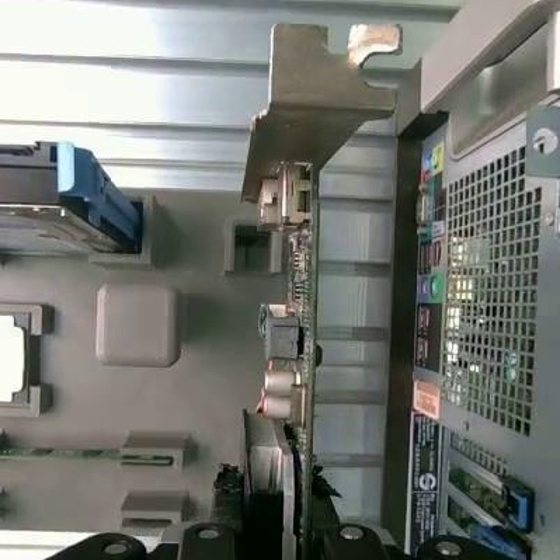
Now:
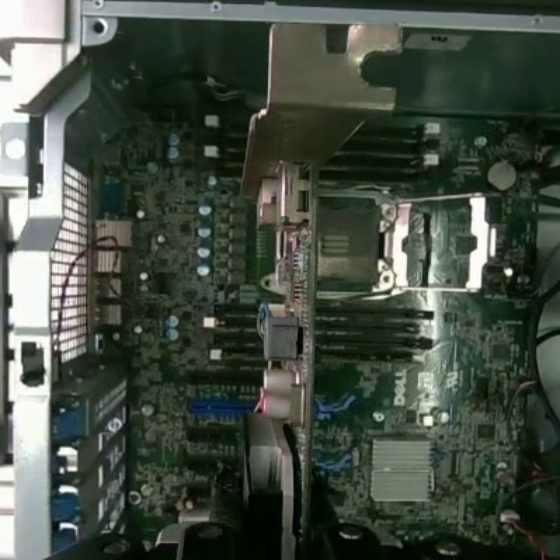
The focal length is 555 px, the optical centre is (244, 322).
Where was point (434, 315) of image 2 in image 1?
out of view
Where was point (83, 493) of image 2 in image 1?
out of view
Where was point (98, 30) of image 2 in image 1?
out of view
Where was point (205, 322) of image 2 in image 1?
hidden
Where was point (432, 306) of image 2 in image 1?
out of view
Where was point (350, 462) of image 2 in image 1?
out of view
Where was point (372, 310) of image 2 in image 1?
out of view
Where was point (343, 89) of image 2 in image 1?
moved
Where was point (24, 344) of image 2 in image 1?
out of view
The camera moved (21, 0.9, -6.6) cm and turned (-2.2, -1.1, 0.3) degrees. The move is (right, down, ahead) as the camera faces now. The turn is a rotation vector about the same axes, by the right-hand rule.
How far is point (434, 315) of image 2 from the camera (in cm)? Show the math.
In image 1: out of view, so can't triangulate
Estimated depth ≈ 38.9 cm
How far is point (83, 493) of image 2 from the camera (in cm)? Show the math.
In image 1: out of view, so can't triangulate
Estimated depth ≈ 29.2 cm
